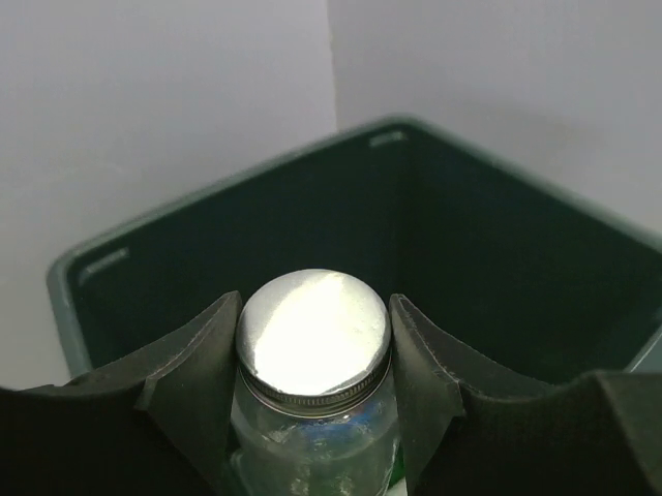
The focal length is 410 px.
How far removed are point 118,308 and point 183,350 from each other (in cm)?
22.5

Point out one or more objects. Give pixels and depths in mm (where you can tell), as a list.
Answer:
- pale cap (313, 336): 132 mm
- dark green bin (212, 207): 303 mm
- clear plastic bottle (311, 424)

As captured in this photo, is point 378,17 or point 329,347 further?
point 378,17

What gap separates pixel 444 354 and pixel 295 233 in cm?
28.4

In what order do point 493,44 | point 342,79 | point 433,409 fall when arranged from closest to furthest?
point 433,409 → point 493,44 → point 342,79

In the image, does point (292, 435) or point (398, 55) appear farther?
point (398, 55)

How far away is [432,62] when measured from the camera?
43.3 cm

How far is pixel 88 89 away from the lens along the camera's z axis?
0.30 metres

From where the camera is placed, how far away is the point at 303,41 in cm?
45.0

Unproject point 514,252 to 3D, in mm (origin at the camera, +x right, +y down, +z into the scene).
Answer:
(146, 0, 327)

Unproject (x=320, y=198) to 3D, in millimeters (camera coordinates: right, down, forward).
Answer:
(-13, -48, 361)

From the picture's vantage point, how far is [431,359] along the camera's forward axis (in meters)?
0.09

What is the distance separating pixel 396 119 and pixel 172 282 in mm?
238

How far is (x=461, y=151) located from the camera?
32.9 centimetres

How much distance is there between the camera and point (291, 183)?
336 millimetres

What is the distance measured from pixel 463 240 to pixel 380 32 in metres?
0.26

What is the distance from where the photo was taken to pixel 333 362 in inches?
4.99

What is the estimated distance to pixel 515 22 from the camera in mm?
364
